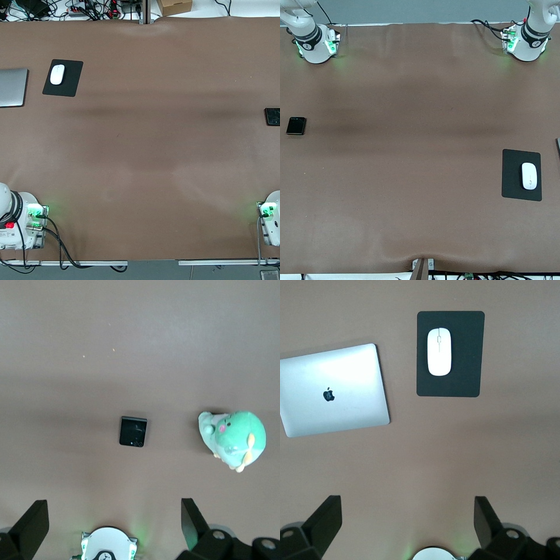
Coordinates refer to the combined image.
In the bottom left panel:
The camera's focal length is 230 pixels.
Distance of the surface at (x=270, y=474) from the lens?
68.3 centimetres, roughly.

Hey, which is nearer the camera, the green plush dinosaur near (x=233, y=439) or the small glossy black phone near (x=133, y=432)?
The green plush dinosaur, by the look of it.

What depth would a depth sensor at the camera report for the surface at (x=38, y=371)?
Depth: 60.2 centimetres.

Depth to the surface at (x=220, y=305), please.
The depth is 55.2 centimetres.

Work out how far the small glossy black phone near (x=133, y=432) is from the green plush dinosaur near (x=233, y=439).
That's roughly 26.7 centimetres.

